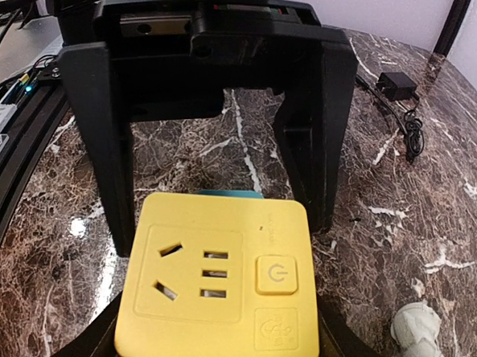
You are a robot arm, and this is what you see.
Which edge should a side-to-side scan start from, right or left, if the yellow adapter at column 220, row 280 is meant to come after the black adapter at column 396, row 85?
Right.
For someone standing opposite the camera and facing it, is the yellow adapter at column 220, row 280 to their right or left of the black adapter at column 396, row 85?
Right.
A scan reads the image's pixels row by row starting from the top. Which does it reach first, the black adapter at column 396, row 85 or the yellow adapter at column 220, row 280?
The black adapter.
